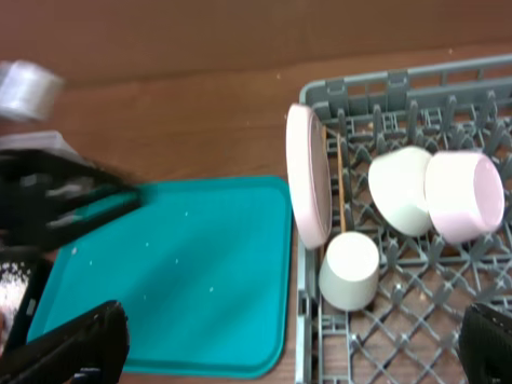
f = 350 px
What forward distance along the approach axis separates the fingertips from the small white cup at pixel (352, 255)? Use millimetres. roughly 246 mm
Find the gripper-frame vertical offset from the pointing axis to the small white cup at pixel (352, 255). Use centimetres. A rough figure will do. 15 cm down
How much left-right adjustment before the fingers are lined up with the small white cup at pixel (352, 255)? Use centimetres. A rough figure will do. 6 cm to the right
